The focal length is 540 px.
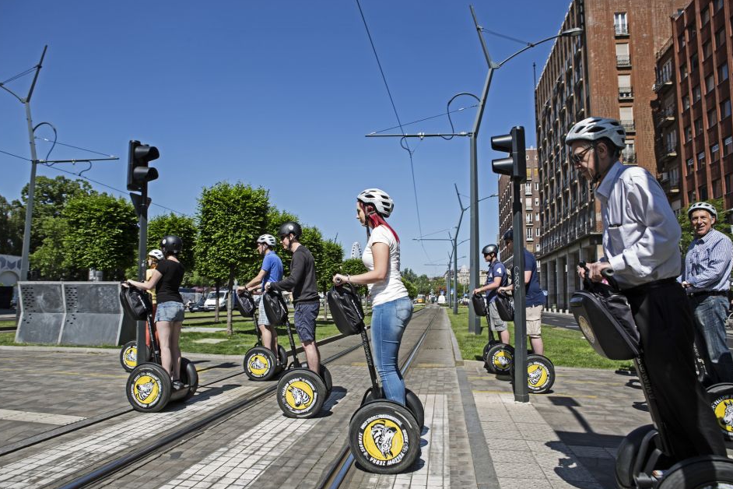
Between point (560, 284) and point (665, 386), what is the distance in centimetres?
5971

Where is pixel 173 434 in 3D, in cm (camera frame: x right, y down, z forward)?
(-164, 161, 453)

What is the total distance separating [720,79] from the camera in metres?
35.8

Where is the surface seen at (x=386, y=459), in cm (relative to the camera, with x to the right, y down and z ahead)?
(13, 145, 359)

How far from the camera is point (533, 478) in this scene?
137 inches

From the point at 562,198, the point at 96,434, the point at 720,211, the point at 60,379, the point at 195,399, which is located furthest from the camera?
the point at 562,198

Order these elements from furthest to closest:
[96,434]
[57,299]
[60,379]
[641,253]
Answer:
[57,299] > [60,379] > [96,434] > [641,253]

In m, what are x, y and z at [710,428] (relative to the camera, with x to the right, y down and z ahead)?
(1.51, 0.81, 2.35)

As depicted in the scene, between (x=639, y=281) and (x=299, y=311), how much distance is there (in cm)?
394

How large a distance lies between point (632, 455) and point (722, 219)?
1269 inches

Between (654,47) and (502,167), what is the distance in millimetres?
50535

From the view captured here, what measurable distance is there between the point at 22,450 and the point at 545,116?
2649 inches

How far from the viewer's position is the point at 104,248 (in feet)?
70.6

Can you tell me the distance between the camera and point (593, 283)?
2.57m

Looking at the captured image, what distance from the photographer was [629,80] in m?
47.3

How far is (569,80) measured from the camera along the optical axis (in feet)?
177

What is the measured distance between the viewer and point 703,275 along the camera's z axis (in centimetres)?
492

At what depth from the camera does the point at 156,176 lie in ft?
22.4

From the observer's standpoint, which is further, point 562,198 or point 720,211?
point 562,198

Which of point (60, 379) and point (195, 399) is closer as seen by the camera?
point (195, 399)

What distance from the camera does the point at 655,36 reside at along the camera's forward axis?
4757cm

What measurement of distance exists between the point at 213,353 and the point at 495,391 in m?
6.37

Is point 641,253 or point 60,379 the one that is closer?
point 641,253
